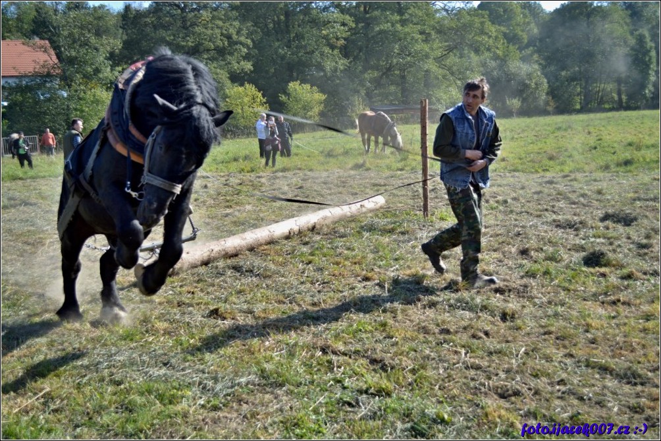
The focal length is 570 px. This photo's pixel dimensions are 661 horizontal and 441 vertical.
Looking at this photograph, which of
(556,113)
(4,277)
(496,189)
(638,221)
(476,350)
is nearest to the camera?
(476,350)

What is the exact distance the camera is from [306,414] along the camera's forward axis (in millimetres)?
3303

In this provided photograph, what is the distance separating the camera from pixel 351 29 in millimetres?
15281

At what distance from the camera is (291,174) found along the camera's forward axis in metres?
13.8

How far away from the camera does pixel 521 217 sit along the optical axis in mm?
8445

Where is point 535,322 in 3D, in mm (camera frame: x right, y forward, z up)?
(1676, 4676, -834)

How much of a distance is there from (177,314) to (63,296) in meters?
1.65

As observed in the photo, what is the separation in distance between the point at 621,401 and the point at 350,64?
459 inches

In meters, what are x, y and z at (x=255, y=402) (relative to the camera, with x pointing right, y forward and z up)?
(-0.46, 3.49, -1.11)

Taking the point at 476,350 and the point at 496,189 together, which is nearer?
the point at 476,350

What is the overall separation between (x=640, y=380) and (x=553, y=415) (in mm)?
831

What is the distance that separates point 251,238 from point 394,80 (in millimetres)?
9462

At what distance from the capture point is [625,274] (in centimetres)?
581

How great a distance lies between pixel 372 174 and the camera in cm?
1352

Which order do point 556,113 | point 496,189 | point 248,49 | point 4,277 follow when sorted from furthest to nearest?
point 556,113 > point 248,49 > point 496,189 > point 4,277

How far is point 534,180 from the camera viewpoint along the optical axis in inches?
481

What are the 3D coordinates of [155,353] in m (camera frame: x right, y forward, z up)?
(-1.30, 4.25, -0.99)

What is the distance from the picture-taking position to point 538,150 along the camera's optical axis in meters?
17.9

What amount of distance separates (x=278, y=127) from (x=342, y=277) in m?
8.64

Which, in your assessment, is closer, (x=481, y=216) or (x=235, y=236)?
(x=481, y=216)

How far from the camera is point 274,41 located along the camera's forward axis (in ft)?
48.0

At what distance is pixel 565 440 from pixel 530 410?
0.29 meters

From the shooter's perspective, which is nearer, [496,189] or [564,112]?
[496,189]
